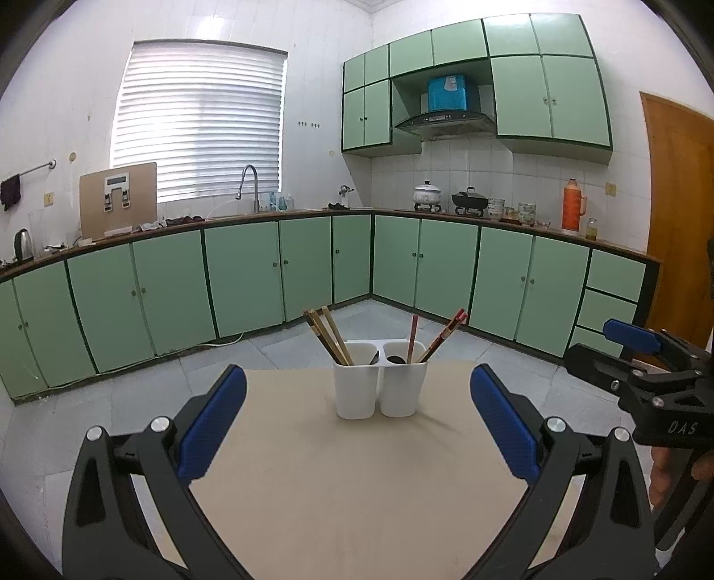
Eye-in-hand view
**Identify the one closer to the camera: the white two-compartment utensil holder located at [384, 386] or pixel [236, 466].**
Pixel [236, 466].

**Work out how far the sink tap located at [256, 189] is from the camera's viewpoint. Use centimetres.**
189.3 cm.

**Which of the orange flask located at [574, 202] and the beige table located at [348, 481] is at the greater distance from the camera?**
The orange flask.

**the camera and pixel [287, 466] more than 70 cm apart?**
No.

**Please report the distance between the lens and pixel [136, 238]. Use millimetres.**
1075 mm.

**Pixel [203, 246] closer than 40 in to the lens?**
No.

